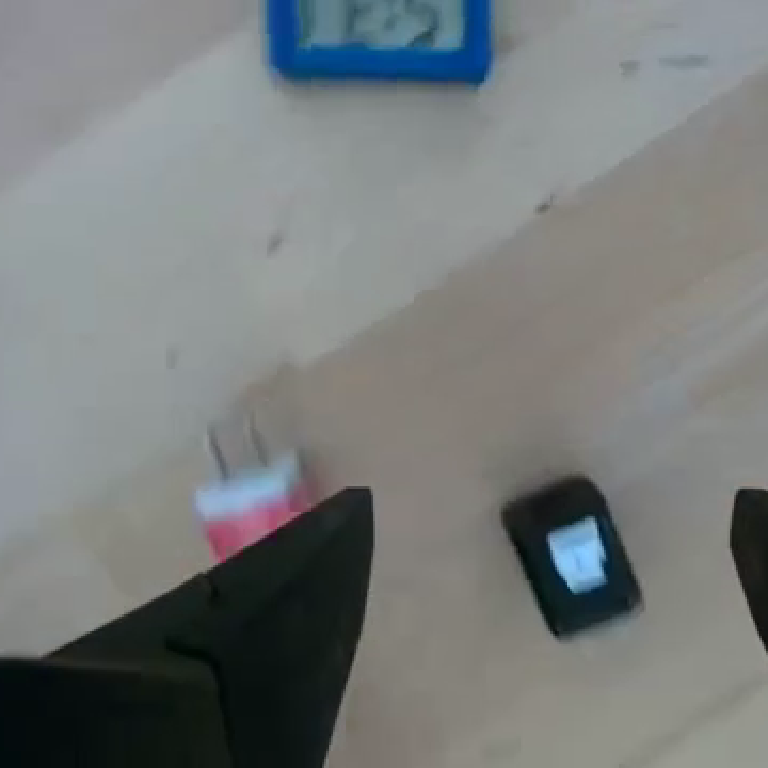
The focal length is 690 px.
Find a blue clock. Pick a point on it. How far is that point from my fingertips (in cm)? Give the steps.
Where the fingertips would meet: at (551, 513), depth ≈ 11.0 cm
Blue clock: at (338, 39), depth ≈ 18.8 cm
Forward = object depth − fingertip depth = 18.8 − 11.0 = 7.8 cm
Right of the fingertips ≈ -5.1 cm
Down from the fingertips ≈ -11.5 cm
Distance = √(forward² + right² + down²) = √(7.8² + (-5.1)² + (-11.5)²) = 14.8 cm
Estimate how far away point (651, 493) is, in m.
0.235
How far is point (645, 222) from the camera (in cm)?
21.8
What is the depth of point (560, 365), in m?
0.224
